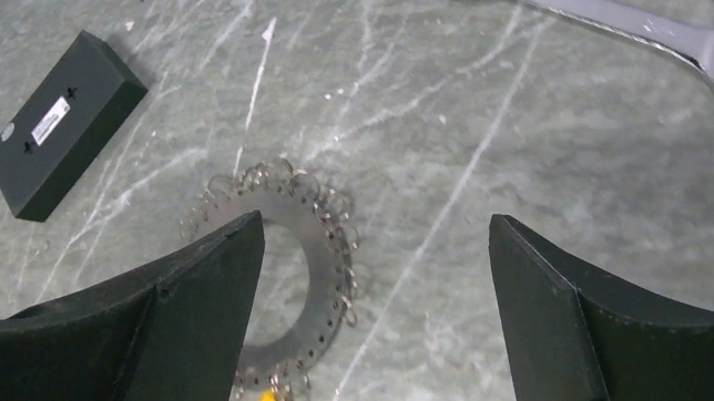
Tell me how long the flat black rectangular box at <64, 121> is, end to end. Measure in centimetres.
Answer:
16.4
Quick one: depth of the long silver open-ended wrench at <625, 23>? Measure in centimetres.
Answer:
28.9
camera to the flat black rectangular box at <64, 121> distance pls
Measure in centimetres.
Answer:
43.1
